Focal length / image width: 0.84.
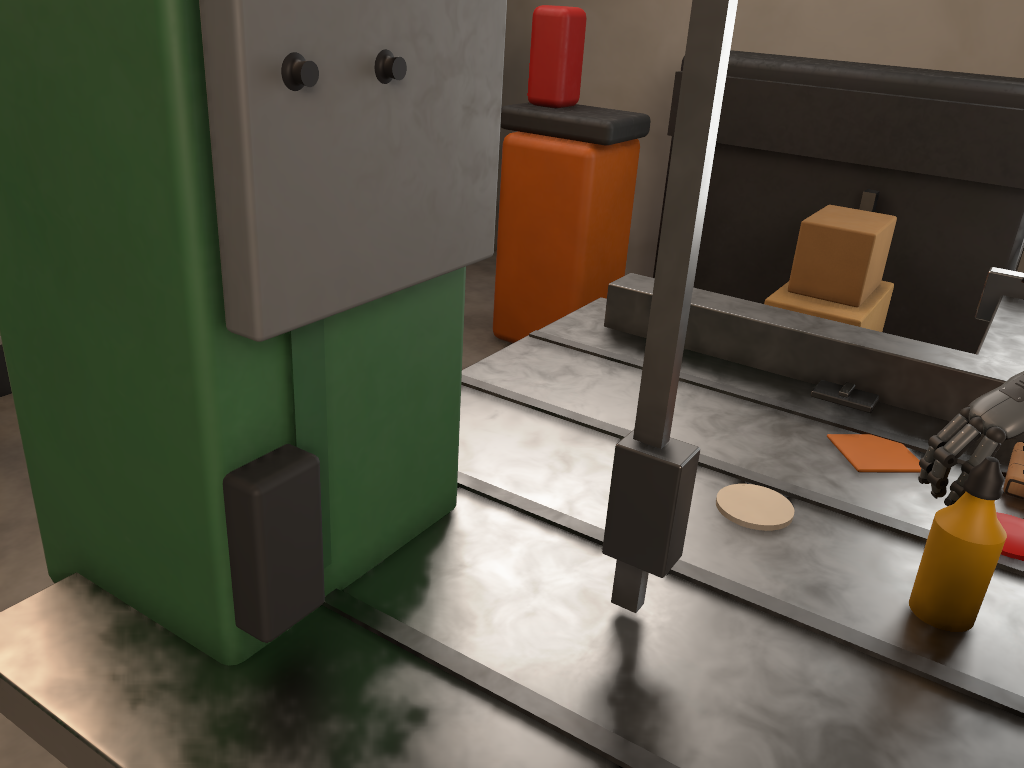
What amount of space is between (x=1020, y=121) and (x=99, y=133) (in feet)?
11.04

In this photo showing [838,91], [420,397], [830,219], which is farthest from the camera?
[838,91]

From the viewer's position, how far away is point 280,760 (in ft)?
2.40

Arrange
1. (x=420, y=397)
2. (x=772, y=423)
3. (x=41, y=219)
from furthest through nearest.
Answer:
1. (x=772, y=423)
2. (x=420, y=397)
3. (x=41, y=219)

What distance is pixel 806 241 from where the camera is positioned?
10.148 feet

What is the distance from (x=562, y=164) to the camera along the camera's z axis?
3551 mm

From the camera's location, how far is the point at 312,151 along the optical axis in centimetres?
66.5

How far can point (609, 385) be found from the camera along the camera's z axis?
1470 mm

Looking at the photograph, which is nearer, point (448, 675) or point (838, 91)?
point (448, 675)

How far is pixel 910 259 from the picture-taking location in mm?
3548

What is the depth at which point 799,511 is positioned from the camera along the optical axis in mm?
1141

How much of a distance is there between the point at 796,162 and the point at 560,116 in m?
1.03

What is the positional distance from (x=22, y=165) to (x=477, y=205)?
1.334ft

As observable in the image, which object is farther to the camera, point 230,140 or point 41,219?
point 41,219

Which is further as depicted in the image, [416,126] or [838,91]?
[838,91]

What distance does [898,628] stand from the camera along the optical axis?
937 millimetres

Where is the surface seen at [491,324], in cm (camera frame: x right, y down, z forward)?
(-10.1, -29.2, 424.7)

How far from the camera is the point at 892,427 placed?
1.39 meters

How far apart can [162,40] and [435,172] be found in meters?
0.27

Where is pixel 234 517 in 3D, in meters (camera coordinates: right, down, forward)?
(-0.242, 0.116, 0.753)

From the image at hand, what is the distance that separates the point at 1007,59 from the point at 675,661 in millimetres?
3761

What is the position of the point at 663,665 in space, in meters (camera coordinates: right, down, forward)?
(0.151, 0.281, 0.863)

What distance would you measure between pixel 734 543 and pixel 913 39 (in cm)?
356.7
